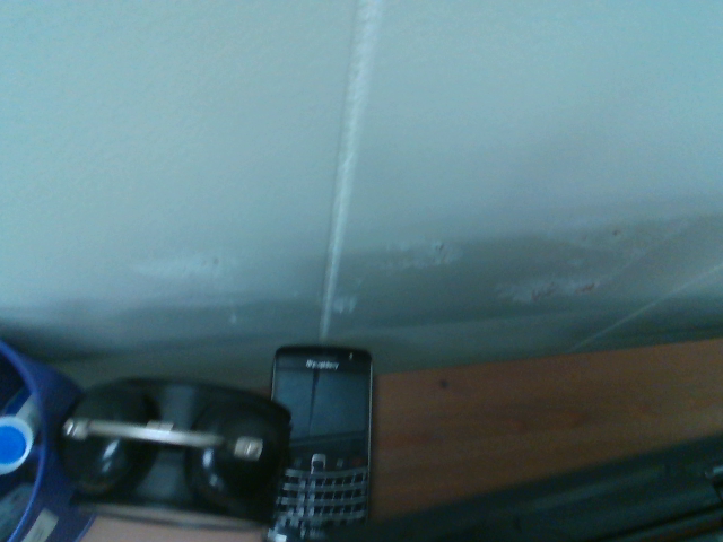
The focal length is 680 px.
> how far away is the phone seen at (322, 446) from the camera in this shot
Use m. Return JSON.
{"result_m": 0.378}
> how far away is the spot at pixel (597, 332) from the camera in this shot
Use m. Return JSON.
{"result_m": 0.522}
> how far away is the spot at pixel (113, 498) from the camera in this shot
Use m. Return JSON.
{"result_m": 0.307}
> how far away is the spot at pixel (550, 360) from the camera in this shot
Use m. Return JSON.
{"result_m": 0.423}
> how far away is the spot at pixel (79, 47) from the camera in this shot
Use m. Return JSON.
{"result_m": 0.160}
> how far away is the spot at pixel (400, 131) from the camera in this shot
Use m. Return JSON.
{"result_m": 0.212}
